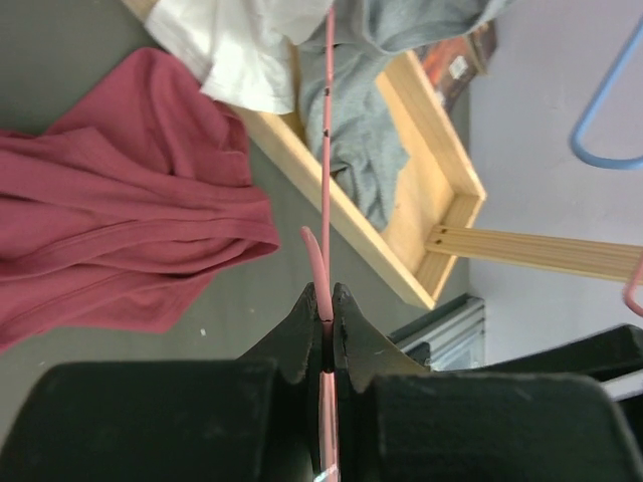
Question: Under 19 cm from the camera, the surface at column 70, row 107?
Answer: no

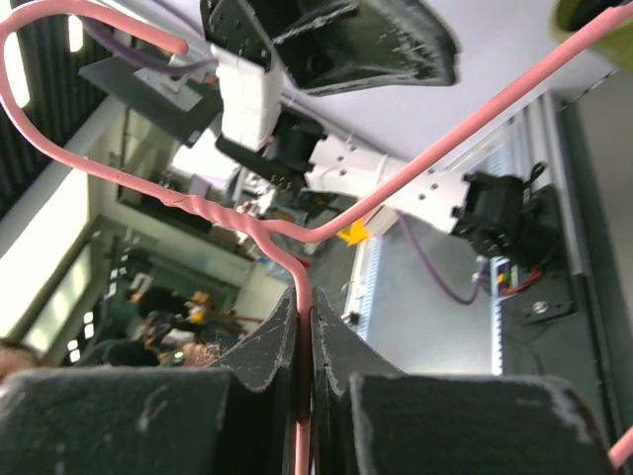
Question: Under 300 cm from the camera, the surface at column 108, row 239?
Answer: no

